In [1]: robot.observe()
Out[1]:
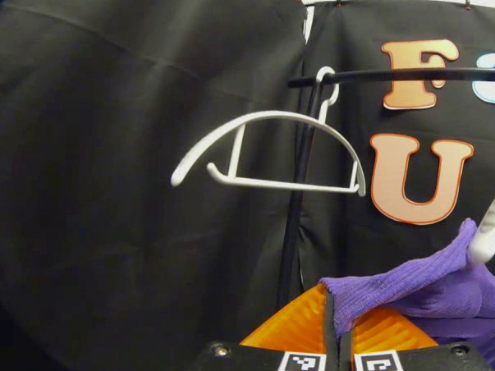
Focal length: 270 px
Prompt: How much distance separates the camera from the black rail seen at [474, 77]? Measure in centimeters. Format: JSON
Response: {"result_cm": 18.1}

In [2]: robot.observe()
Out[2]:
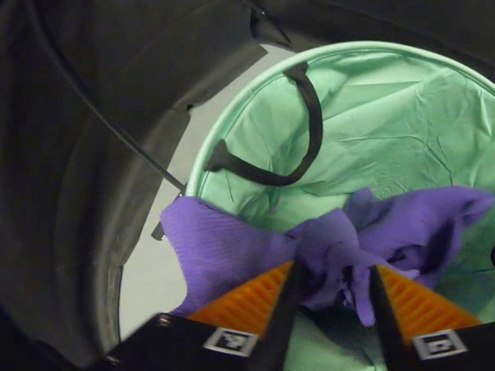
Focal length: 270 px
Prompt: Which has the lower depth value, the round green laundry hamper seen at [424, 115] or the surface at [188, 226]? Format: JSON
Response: {"result": "surface at [188, 226]"}

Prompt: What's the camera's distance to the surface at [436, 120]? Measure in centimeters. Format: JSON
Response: {"result_cm": 19.4}

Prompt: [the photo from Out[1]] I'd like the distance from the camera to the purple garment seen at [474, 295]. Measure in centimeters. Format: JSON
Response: {"result_cm": 8.7}

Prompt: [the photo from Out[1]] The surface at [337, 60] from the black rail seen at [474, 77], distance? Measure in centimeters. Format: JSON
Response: {"result_cm": 85.8}

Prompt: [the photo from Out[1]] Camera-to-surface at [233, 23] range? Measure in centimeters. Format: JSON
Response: {"result_cm": 56.3}

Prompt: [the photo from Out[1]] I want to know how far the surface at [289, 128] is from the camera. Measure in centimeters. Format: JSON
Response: {"result_cm": 96.4}

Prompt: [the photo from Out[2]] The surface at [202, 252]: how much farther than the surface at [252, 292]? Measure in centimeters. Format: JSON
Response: {"result_cm": 3.0}

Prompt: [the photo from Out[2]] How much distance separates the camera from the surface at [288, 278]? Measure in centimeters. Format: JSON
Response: {"result_cm": 12.7}

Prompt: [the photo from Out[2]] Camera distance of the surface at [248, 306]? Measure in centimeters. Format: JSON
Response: {"result_cm": 10.3}

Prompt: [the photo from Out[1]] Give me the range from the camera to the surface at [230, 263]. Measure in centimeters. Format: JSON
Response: {"result_cm": 73.4}

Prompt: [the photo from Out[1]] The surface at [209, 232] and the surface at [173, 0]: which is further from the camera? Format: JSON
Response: {"result": "surface at [209, 232]"}

